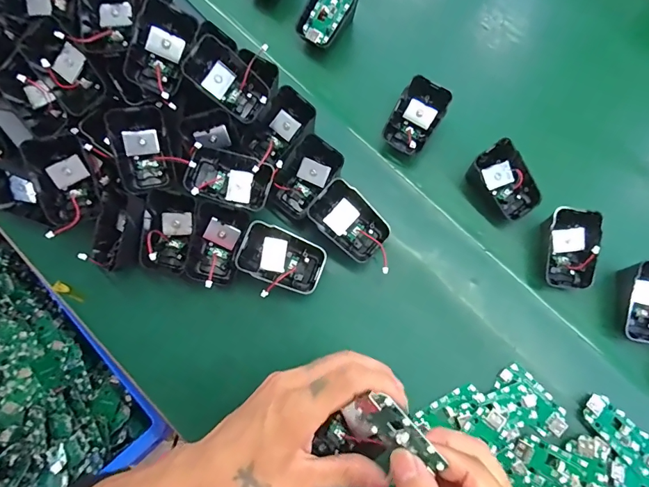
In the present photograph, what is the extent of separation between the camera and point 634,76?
0.499 meters

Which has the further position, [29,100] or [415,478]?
[29,100]

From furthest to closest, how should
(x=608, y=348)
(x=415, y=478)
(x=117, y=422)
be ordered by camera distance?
(x=117, y=422)
(x=608, y=348)
(x=415, y=478)

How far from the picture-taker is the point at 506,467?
31.5 centimetres

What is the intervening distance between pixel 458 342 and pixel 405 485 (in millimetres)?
147

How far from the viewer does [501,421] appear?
0.322 metres

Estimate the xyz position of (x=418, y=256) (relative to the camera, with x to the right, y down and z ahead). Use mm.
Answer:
(85, 12, 364)

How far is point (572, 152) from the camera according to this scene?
0.582 metres

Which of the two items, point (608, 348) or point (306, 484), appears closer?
point (306, 484)

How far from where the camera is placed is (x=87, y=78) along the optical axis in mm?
356

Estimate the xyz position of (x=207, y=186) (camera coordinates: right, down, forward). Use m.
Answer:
(-0.100, -0.050, 0.359)

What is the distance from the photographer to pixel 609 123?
0.543 m

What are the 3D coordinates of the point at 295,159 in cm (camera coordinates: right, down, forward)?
(-2.5, -7.5, 37.0)

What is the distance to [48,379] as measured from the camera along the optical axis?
611mm

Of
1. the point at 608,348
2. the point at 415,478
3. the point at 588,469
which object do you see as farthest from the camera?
the point at 608,348

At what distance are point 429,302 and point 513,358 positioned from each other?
0.085m

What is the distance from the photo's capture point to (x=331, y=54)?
43.7 centimetres

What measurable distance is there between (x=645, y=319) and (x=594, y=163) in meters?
0.318

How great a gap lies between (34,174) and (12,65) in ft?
0.339

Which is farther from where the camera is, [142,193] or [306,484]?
[142,193]

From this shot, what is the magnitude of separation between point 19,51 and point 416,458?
436mm

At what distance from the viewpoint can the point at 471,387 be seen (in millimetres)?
340

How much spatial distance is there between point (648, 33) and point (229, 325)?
0.583 m
